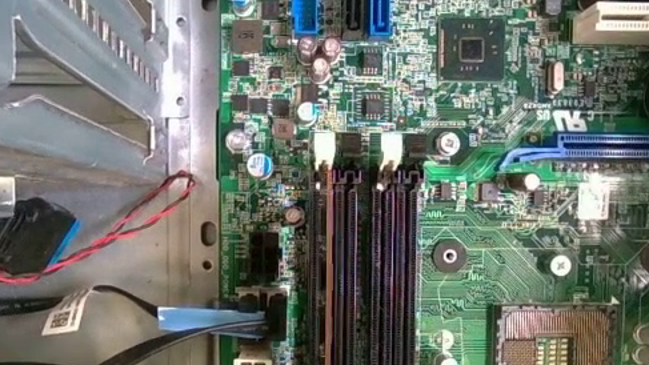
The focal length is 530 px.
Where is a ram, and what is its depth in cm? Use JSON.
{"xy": [328, 312], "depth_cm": 17.2}
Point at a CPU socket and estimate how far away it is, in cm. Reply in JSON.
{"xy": [553, 364], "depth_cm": 18.5}
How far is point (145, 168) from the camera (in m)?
0.16
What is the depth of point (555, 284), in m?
0.18
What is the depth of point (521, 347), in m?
0.18
